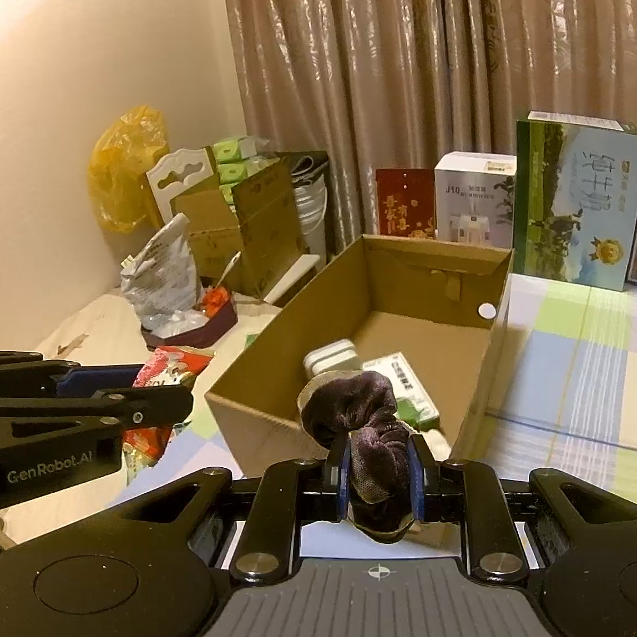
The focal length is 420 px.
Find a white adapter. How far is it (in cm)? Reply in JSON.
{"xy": [331, 359], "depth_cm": 46.7}
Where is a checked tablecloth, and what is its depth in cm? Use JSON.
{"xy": [630, 360], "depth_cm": 49.9}
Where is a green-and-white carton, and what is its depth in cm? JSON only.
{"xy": [408, 385], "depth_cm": 46.5}
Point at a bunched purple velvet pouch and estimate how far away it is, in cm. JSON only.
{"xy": [363, 421], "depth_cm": 14.6}
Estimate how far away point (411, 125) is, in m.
1.511
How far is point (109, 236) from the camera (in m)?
1.436
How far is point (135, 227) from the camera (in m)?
1.352
